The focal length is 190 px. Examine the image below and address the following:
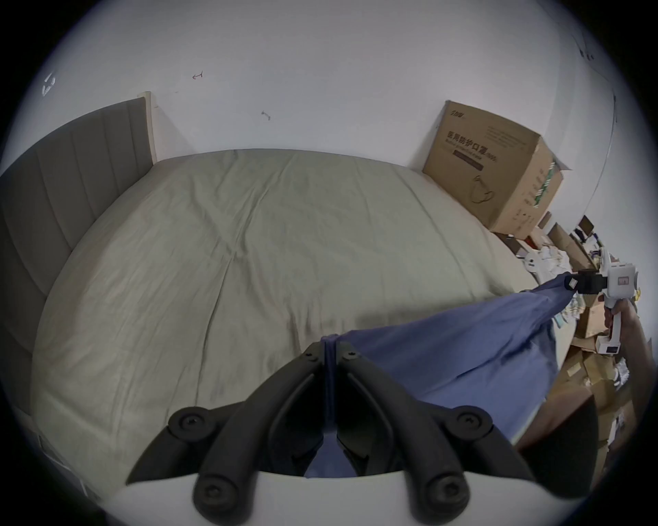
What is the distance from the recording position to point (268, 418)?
0.162 feet

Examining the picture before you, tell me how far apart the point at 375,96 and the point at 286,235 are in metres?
0.88

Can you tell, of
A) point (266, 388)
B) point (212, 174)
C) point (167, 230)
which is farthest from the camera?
point (212, 174)

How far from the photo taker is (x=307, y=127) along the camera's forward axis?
780 mm

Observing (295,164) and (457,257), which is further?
(295,164)

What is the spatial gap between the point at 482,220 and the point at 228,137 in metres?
1.24

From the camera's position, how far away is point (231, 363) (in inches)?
8.00

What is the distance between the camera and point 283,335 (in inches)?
9.59

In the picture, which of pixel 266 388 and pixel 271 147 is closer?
pixel 266 388

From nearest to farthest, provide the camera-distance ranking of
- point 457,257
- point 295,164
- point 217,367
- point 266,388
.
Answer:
point 266,388 → point 217,367 → point 457,257 → point 295,164

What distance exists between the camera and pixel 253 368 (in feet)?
0.68

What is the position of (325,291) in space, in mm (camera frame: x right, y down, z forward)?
(-6, 43, 305)

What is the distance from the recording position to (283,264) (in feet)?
1.08

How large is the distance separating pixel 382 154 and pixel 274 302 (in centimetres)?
101.8

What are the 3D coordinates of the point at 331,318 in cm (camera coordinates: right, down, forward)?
(0.4, 7.9, 27.5)

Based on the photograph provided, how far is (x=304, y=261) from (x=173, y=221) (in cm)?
33.5

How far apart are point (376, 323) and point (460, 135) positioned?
3.470ft

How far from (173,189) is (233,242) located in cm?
38.3

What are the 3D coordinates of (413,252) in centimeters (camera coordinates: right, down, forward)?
(19.1, -2.6, 41.8)

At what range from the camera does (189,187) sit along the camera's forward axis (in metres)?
0.47

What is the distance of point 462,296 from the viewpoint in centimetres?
35.2

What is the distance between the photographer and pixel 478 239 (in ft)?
1.85

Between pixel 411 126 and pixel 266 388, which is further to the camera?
pixel 411 126
